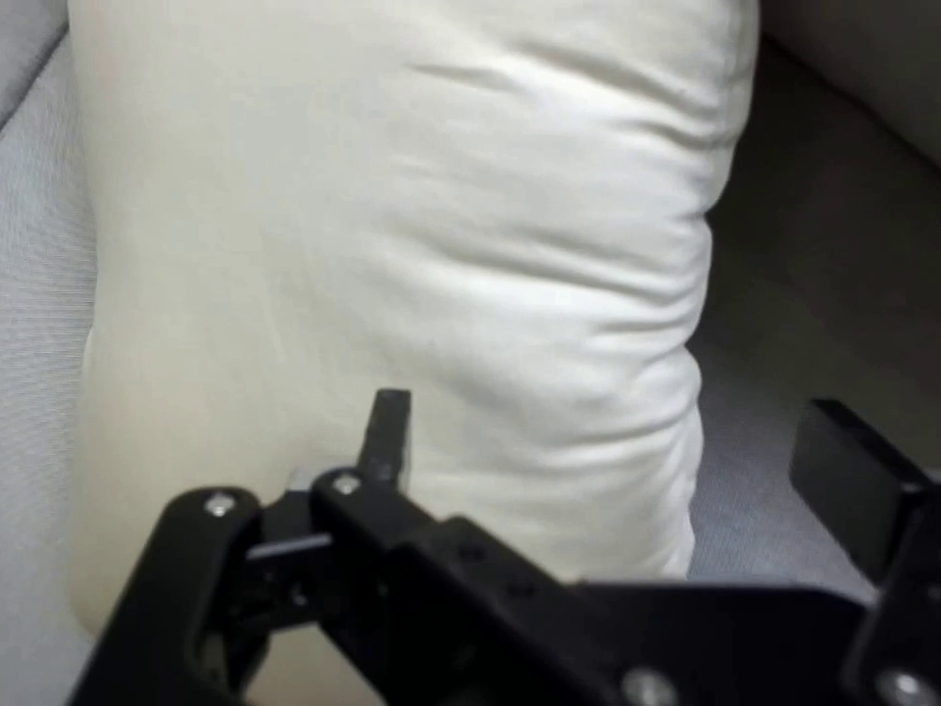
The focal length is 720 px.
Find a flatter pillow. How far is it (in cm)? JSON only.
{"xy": [408, 179], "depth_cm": 19.2}
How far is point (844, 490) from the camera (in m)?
0.14
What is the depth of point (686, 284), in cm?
19.6
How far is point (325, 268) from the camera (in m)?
0.20
